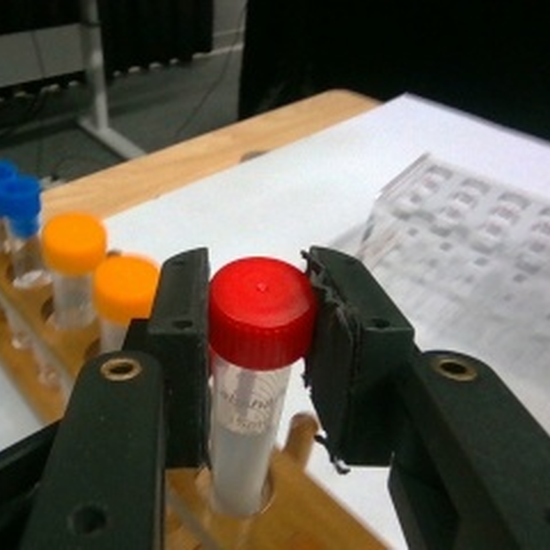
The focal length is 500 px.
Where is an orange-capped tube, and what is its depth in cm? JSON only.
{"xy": [74, 232], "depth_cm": 16.2}
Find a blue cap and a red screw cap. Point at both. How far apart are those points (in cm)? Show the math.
Blue cap: at (19, 189), depth ≈ 19.0 cm
Red screw cap: at (262, 299), depth ≈ 9.2 cm
Offset across the image ≈ 9.1 cm
Depth offset = 19.0 - 9.2 = 9.8 cm
Total distance = √(offset across the image² + depth offset²) = √(9.1² + 9.8²) = 13.4 cm
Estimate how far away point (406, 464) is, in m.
0.074
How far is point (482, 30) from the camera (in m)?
0.991
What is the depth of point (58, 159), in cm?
173.1
